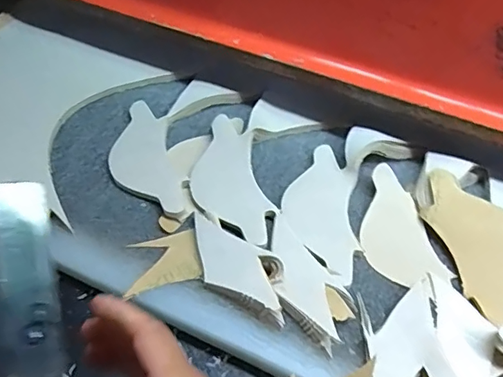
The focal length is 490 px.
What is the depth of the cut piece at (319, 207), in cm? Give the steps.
Endpoints: (328, 145), (330, 273)
Actual size ≈ 13.4 cm
Apparent size = √((330 − 328)² + (273 − 145)²) = 128 px
Depth = focal length × actual size / apparent size = 490 × 13.4 / 128 = 51.3 cm
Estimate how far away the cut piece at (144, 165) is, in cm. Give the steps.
Endpoints: (138, 100), (172, 216)
Actual size ≈ 13.9 cm
Apparent size = √((172 − 138)² + (216 − 100)²) = 121 px
Depth = focal length × actual size / apparent size = 490 × 13.9 / 121 = 56.3 cm
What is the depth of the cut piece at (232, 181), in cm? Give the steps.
Endpoints: (220, 115), (260, 247)
Actual size ≈ 15.2 cm
Apparent size = √((260 − 220)² + (247 − 115)²) = 138 px
Depth = focal length × actual size / apparent size = 490 × 15.2 / 138 = 54.0 cm
